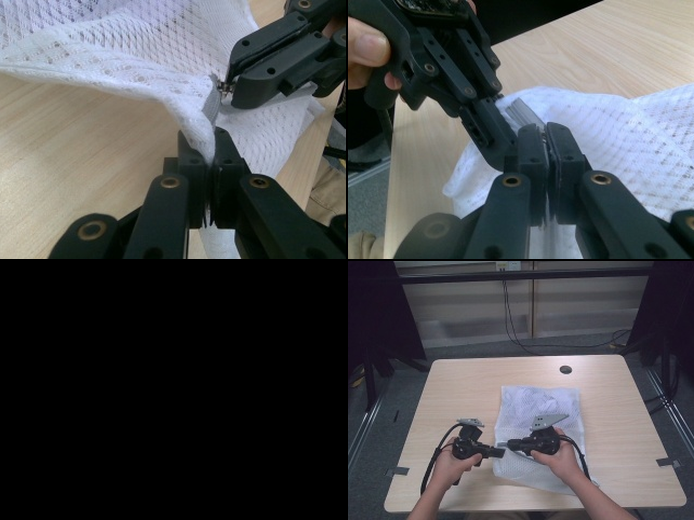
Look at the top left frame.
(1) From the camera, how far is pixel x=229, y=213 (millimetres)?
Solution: Looks like 78 millimetres.
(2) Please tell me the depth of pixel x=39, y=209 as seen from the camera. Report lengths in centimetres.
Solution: That's 12.8 centimetres.
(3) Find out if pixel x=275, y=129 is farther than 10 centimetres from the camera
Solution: Yes.
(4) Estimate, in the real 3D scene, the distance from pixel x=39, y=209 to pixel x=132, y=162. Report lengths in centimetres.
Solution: Roughly 5.9 centimetres in a straight line.
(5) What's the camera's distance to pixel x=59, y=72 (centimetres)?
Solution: Pixel x=59, y=72 sits about 11.7 centimetres away.
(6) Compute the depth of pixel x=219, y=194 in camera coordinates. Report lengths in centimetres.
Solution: Around 7.8 centimetres.
